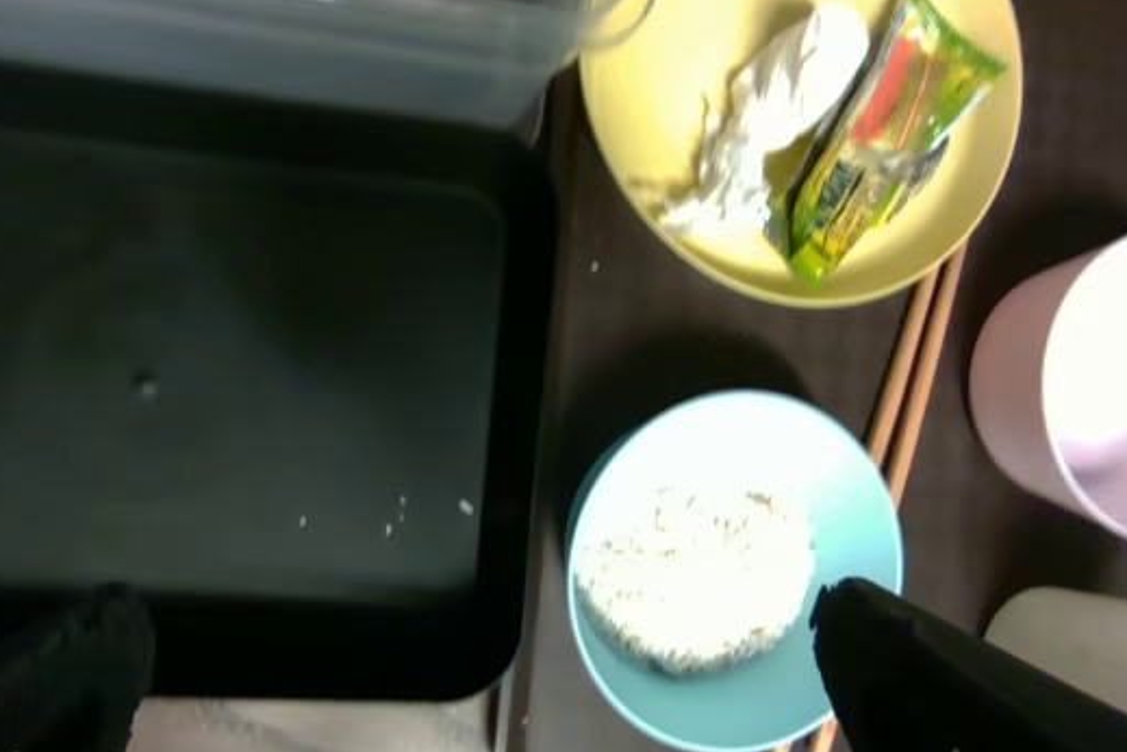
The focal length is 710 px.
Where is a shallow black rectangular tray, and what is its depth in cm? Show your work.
Position in the image: (166, 305)
Endpoints: (159, 692), (167, 90)
Span in the image = √((167 − 159)² + (692 − 90)²) = 602 px
Actual span ≈ 18.9 cm
Distance from the camera = focal length × actual span ÷ span in the image = 710 × 18.9 ÷ 602 = 22.3 cm
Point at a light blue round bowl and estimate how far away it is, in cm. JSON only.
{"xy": [737, 440], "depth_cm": 27.7}
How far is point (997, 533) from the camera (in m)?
0.302
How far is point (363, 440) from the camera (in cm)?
25.8
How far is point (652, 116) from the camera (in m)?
0.274
